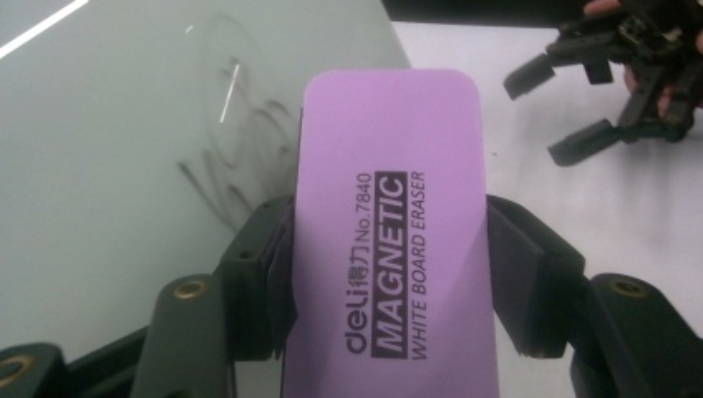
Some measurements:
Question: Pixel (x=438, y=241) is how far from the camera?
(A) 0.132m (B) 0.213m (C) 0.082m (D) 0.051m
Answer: C

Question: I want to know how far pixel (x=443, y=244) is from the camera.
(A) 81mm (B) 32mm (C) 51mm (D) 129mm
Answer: A

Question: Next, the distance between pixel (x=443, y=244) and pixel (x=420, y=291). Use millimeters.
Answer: 12mm.

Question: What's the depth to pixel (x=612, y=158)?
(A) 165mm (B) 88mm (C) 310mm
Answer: C

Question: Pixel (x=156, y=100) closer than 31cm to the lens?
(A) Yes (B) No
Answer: A

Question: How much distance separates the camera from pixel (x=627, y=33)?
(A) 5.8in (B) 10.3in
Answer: B

